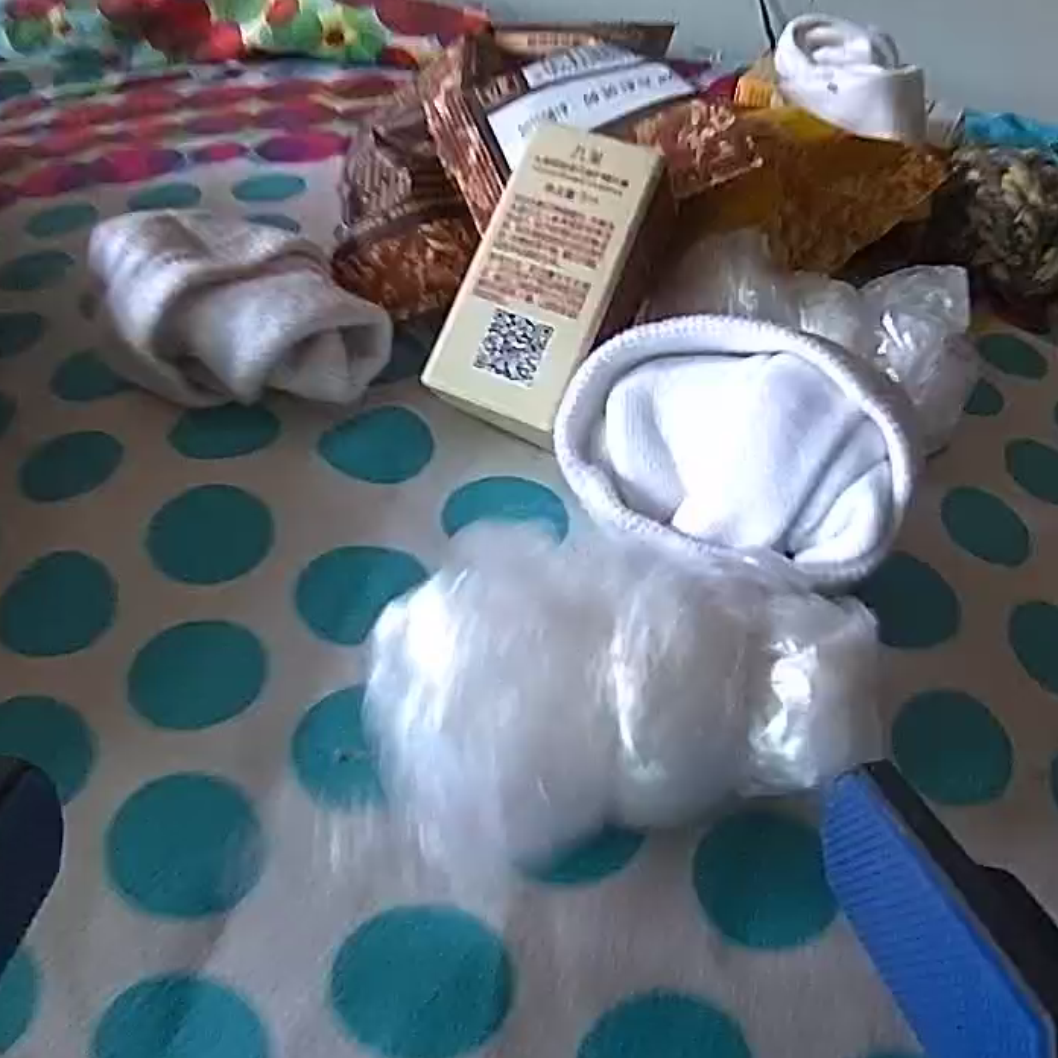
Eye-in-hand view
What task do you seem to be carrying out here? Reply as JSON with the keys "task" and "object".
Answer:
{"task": "picking up or moving an item on a cluttered fabric surface", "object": "crumpled clear plastic"}
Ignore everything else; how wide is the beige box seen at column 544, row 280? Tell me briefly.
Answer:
Roughly 32 millimeters.
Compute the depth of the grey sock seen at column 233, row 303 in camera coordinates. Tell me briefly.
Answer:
Approximately 192 millimeters.
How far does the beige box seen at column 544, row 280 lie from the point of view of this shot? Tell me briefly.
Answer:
Approximately 179 millimeters.
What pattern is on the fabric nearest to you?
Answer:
Teal polka dots
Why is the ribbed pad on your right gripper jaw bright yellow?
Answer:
The ribbed pad on the right jaw is blue, not yellow.
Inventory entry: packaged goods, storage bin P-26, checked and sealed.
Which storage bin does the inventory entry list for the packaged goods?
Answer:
The entry lists storage bin P-26.
